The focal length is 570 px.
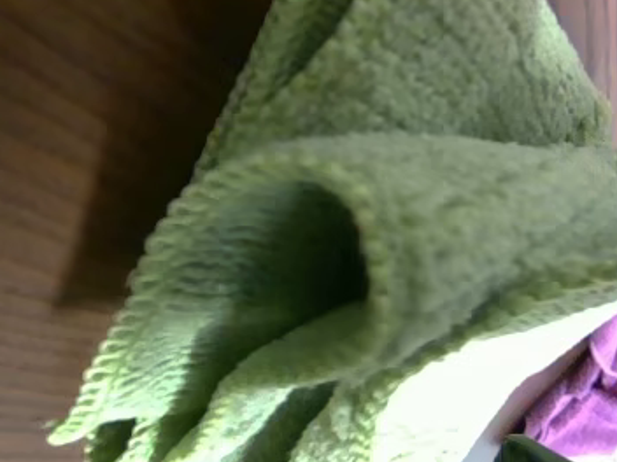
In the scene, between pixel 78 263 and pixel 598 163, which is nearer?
pixel 78 263

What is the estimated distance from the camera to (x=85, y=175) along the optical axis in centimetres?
8.1

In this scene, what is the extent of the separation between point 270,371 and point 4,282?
0.042m

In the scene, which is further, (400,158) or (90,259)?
(90,259)

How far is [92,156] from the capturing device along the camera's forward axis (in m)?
0.080

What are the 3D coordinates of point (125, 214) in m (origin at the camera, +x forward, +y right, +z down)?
(0.090, -0.030, -0.003)

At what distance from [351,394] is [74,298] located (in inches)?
1.88

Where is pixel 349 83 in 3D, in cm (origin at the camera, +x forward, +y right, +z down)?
(8.0, 0.5, -2.0)

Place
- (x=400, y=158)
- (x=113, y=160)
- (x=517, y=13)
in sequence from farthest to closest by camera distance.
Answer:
(x=517, y=13) > (x=113, y=160) > (x=400, y=158)

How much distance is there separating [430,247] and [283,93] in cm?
3.5

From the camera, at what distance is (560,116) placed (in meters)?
0.139

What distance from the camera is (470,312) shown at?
0.066 metres

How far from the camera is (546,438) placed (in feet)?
1.814

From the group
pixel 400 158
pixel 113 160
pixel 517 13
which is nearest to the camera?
pixel 400 158

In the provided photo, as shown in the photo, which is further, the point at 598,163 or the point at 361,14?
the point at 598,163

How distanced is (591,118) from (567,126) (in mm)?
20

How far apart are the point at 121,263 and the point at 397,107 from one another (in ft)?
0.167

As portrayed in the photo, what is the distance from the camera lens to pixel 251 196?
64 mm

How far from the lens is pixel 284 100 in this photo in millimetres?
80

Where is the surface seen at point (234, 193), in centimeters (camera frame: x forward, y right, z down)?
(6.2, -0.8, -0.4)

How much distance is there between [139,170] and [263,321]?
0.101ft

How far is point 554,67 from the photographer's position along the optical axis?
12.8cm

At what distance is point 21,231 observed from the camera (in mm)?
78
